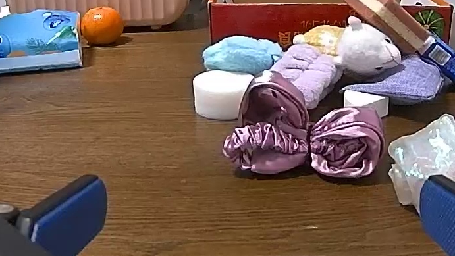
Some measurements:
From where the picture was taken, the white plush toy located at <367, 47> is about 46.2 centimeters away.
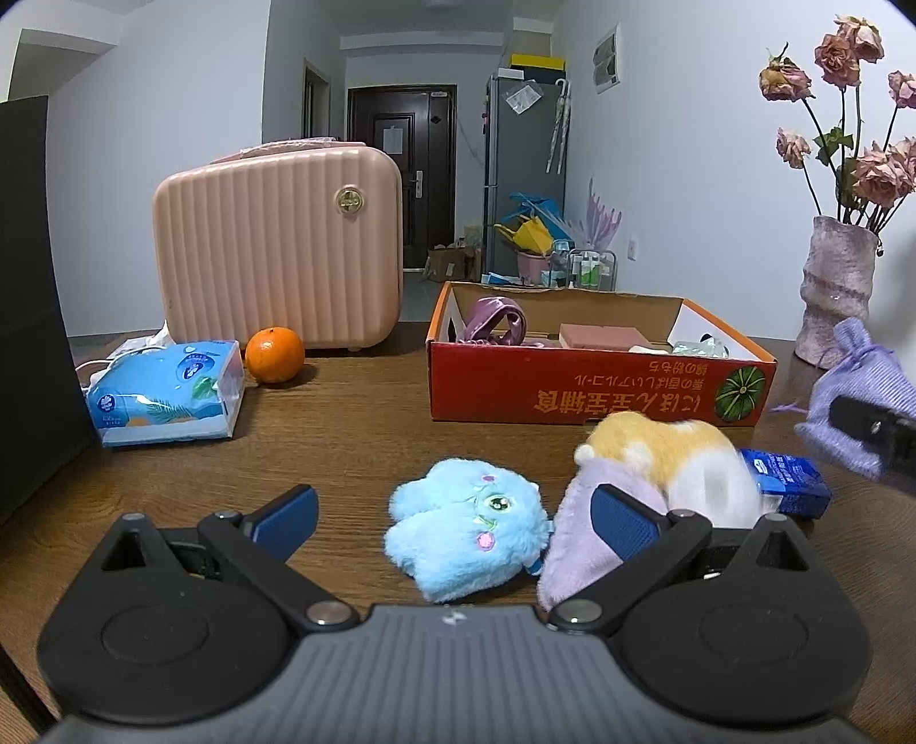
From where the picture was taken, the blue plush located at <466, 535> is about 19.9 centimeters away.
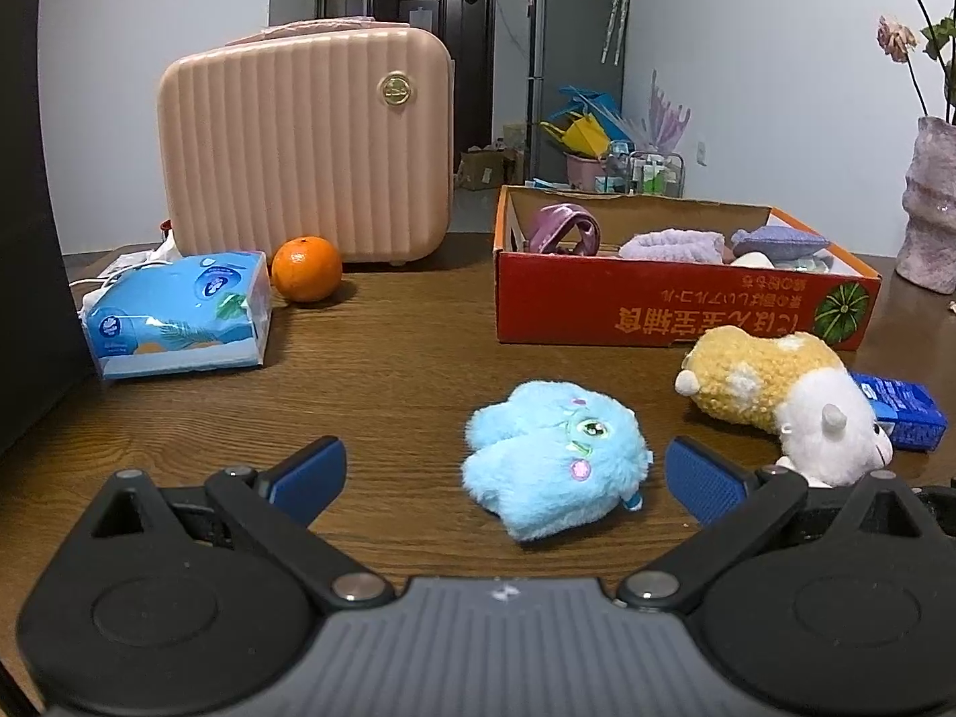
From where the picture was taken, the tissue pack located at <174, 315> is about 28.8 centimeters away.
